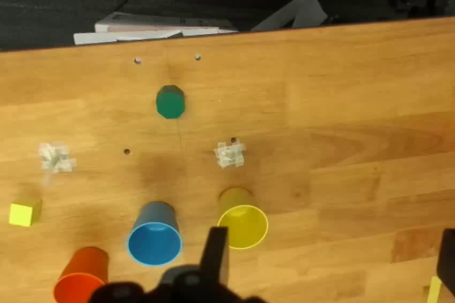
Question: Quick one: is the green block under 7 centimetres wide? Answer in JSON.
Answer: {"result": true}

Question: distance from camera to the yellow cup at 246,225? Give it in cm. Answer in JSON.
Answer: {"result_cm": 63.3}

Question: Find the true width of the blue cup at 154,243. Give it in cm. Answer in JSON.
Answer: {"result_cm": 7.3}

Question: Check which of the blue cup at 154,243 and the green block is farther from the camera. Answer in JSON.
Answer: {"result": "blue cup"}

